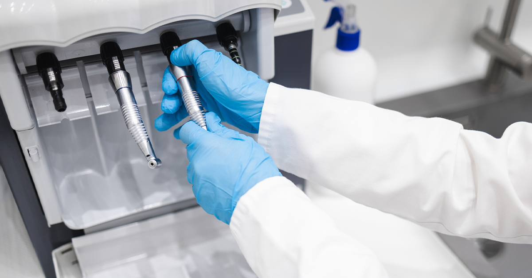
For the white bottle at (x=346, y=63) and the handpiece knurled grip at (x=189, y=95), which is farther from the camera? The white bottle.
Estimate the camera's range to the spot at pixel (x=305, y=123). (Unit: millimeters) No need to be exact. 751 millimeters.
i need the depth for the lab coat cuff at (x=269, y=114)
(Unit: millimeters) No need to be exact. 760 millimeters.
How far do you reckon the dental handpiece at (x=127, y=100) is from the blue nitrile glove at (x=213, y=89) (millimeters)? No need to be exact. 130 millimeters.
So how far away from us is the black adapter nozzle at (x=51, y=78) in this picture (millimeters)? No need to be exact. 623 millimeters.
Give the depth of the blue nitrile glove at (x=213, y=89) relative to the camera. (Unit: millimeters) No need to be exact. 746 millimeters.
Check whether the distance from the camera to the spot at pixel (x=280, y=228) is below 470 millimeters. No.
